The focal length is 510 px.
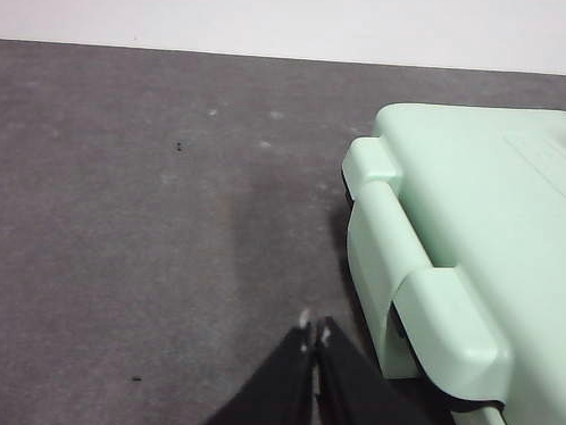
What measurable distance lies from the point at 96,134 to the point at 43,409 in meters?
0.28

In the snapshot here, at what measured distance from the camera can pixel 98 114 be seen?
1.631ft

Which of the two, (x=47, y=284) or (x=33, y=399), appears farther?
(x=47, y=284)

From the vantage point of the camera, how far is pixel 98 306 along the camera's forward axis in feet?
0.96

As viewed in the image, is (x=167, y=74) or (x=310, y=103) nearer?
(x=310, y=103)

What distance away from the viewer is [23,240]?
13.16 inches

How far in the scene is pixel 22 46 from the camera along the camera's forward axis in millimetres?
644

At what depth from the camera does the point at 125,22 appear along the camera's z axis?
665 millimetres

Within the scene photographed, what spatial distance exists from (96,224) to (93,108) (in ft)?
0.64

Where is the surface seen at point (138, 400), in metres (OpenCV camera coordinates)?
(-0.067, 0.087, 0.245)

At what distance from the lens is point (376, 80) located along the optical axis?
2.149ft

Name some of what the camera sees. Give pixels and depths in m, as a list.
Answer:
- grey table [115, 224]: 0.355 m

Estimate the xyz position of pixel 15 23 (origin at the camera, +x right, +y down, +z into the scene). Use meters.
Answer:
(-0.324, -0.230, 0.651)

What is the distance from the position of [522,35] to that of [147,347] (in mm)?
690

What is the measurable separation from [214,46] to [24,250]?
1.456ft

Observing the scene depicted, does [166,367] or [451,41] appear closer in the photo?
[166,367]

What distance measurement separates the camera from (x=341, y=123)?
1.744 feet

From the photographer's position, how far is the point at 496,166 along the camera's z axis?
27.4 centimetres
